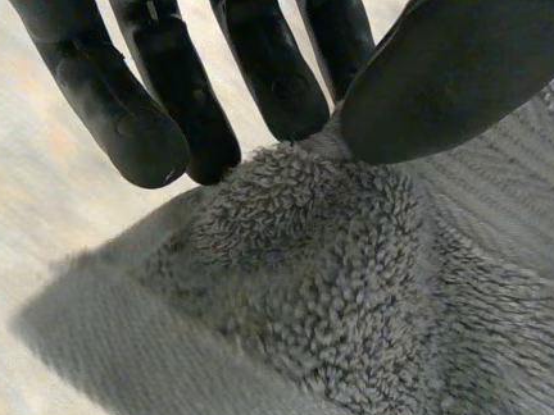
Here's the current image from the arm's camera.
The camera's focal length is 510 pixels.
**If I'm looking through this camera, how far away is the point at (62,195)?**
0.590 m

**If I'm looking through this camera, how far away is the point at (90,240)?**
0.592 m

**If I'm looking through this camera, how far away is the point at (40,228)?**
0.586 m

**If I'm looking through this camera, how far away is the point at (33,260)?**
0.584 m

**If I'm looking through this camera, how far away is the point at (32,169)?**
0.588 m

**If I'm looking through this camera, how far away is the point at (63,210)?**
0.590 m

